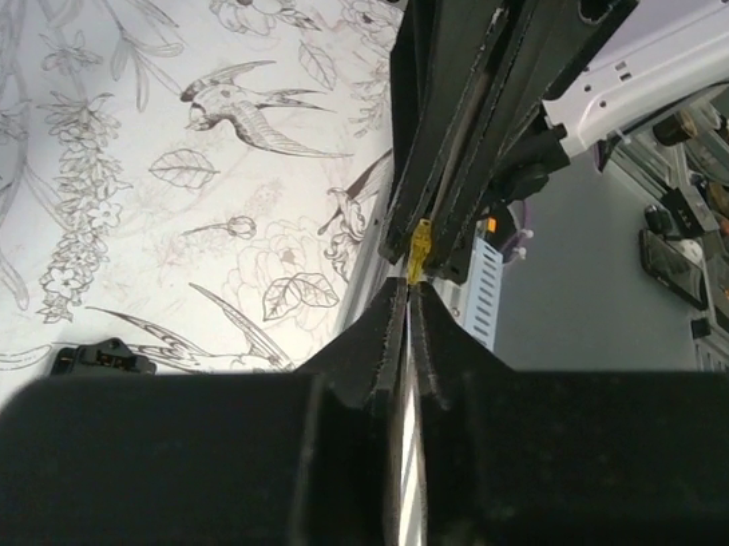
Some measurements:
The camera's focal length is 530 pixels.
What is the distance that the fingertips are from the yellow fuse at [420, 241]?
(a) 22 millimeters
(b) 10 millimeters
Answer:
a
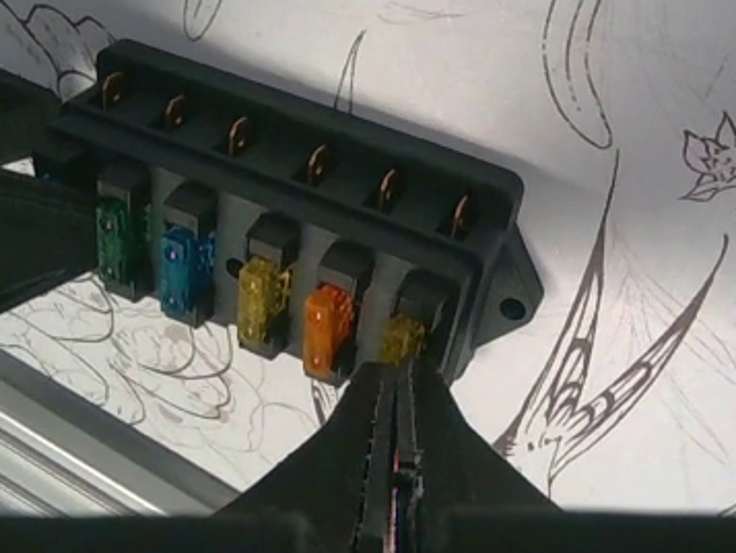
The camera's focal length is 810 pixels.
What is the distance that the fingertips are from the blue fuse at [186, 285]?
(a) 41 millimeters
(b) 69 millimeters
Answer:
a
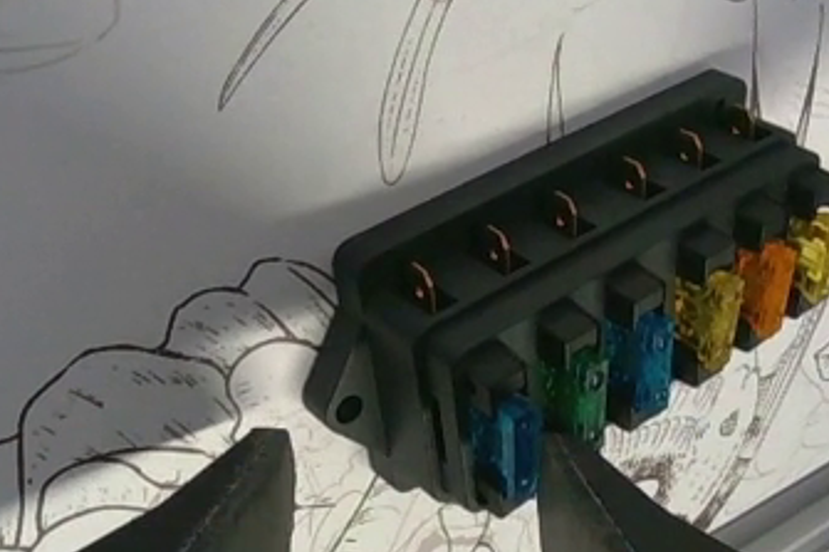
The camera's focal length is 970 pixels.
What is the distance that the fingertips are from the yellow fuse at [815, 241]?
(a) 354 millimeters
(b) 46 millimeters
(c) 179 millimeters
(d) 91 millimeters
Answer:
d
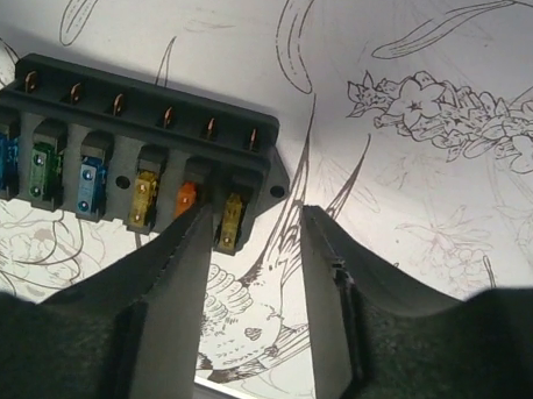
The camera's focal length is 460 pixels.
What is the distance that the fingertips are from the blue fuse at [98, 144]?
(a) 51 millimeters
(b) 84 millimeters
(c) 31 millimeters
(d) 19 millimeters
Answer:
a
